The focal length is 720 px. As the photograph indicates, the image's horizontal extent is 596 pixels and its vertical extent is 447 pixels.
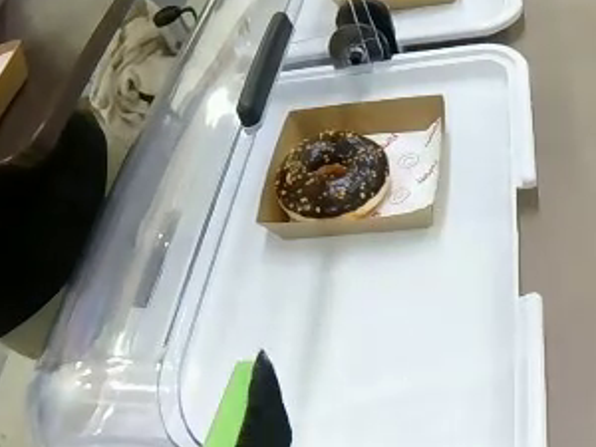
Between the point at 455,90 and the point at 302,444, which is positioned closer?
the point at 302,444

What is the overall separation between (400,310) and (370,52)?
265mm

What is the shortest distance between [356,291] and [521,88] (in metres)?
0.224

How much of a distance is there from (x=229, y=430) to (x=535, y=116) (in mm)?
529

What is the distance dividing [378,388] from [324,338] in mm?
58

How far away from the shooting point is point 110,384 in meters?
0.525

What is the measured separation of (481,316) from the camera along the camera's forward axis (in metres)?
0.474

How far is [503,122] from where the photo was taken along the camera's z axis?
580mm

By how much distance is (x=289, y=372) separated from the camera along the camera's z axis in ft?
1.631

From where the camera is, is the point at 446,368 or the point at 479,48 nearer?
the point at 446,368

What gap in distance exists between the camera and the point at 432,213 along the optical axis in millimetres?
520

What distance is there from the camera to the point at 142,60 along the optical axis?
174.2 cm

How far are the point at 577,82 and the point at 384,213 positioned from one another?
219mm

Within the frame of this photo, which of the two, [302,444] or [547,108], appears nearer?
[302,444]

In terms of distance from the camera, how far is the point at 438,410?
0.442 meters

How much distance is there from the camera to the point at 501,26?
64.6 cm

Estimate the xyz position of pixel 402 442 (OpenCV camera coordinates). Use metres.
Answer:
(0.062, 0.138, 0.436)

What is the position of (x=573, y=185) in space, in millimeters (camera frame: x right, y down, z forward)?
(211, -27, 527)

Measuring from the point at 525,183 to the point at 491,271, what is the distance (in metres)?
0.072

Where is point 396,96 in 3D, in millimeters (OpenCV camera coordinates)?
(88, -115, 641)

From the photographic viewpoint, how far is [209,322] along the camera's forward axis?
1.804 feet
